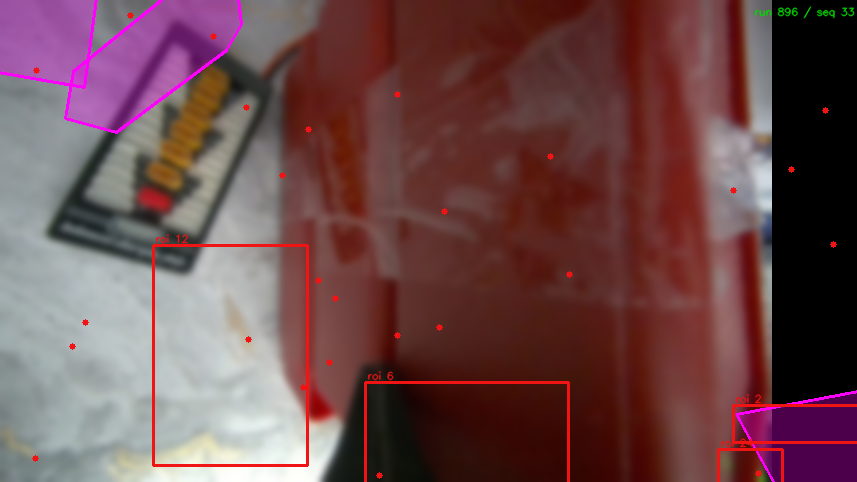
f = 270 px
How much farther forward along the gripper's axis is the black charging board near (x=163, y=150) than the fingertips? In the gripper's forward direction, the gap from the tips to the black charging board near (x=163, y=150) measures 4.1 inches.
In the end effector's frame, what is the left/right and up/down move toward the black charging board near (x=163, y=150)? The planar move that aligns the end effector with the black charging board near (x=163, y=150) is 5.2 inches left and 2.1 inches up.
